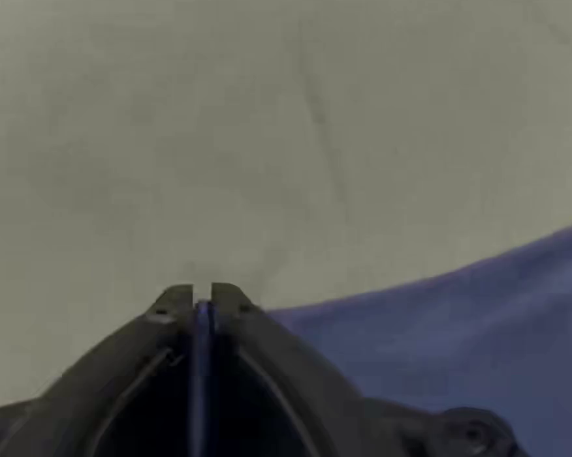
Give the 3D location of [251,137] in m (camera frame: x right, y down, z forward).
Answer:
(-0.017, -0.045, 0.182)

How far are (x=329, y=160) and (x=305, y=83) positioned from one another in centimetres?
5.5

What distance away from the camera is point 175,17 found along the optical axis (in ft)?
0.779

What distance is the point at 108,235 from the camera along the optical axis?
158 mm

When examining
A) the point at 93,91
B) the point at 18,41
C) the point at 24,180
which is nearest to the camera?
the point at 24,180

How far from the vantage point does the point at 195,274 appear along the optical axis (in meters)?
0.150

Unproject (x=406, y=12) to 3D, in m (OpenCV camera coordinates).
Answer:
(0.094, -0.145, 0.228)

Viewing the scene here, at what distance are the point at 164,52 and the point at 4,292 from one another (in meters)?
0.181

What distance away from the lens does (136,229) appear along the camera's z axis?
15.9cm

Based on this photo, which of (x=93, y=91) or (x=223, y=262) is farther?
(x=93, y=91)

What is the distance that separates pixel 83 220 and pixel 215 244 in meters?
0.068

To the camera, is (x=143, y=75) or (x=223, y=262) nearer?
(x=223, y=262)

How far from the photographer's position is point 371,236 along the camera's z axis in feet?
0.515

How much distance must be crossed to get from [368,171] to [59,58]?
240mm

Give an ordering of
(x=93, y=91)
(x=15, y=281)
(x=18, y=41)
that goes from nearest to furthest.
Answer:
(x=15, y=281)
(x=93, y=91)
(x=18, y=41)

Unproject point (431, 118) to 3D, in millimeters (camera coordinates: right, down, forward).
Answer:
(79, -53, 184)

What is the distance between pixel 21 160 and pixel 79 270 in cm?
9.2

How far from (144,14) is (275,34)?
0.117 metres

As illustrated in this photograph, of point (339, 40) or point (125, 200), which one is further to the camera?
point (339, 40)

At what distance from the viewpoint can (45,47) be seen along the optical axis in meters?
0.234

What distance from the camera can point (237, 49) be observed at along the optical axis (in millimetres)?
215

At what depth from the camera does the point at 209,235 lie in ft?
0.519

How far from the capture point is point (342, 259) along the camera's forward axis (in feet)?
0.501
